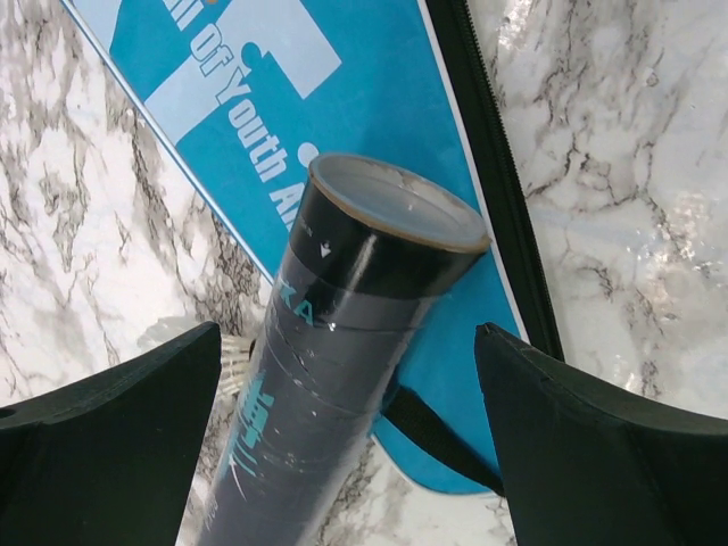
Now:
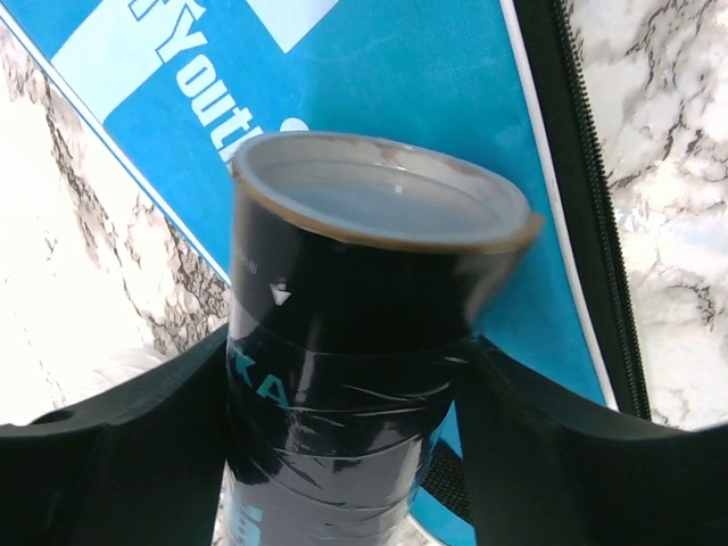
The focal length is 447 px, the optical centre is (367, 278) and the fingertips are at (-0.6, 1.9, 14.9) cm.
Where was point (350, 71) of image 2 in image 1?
[346, 110]
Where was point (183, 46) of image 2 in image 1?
[234, 93]
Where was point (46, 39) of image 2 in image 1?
[141, 88]
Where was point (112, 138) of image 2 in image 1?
[180, 155]
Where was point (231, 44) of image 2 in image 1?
[267, 93]
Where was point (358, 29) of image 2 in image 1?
[351, 84]
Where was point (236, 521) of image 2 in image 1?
[250, 407]
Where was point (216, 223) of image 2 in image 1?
[251, 219]
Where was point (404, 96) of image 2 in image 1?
[381, 128]
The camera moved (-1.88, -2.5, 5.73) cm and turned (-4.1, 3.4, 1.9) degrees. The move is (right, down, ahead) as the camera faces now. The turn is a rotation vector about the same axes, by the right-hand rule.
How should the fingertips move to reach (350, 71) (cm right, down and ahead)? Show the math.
Match in image 1: (346, 110)
Lens distortion: small
Without the rotation = (346, 110) rotated by (4.1, -3.4, -1.9) degrees = (312, 73)
Disparity in x = 312 - 350 = -38 px
Pixels from centre = 312 - 367 = -55 px
Depth = (focal length * move right - pixels from centre * move ahead) / disparity = (447 * (-1.88) - (-55) * 5.73) / (-38) = (-840.36 - (-315.15)) / (-38) = -525.21 / (-38) = 13.8 cm
Right of the camera = (x - centre x) * depth / focal length = (350 - 367) * 13.8 / 447 = -0.5 cm
Down from the camera = (y - centre y) * depth / focal length = (71 - 278) * 13.8 / 447 = -6.4 cm
Offset = (right, down, depth) - fingertips = (-0.5, -6.4, 13.8) - (-0.6, 1.9, 14.9) = (0.1, -8.3, -1.1) cm
Between the fingers? no
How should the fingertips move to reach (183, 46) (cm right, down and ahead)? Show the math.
Match in image 1: (234, 93)
Lens distortion: small
Without the rotation = (234, 93) rotated by (4.1, -3.4, -1.9) degrees = (193, 55)
Disparity in x = 193 - 183 = 10 px
Pixels from centre = 193 - 367 = -174 px
Depth = (focal length * move right - pixels from centre * move ahead) / disparity = (447 * (-1.88) - (-174) * 5.73) / 10 = (-840.36 - (-997.02)) / 10 = 156.66 / 10 = 15.7 cm
Right of the camera: about -6.5 cm
Down from the camera: about -8.3 cm
Offset = (right, down, depth) - fingertips = (-6.5, -8.3, 15.7) - (-0.6, 1.9, 14.9) = (-5.9, -10.2, 0.8) cm
Between the fingers? no
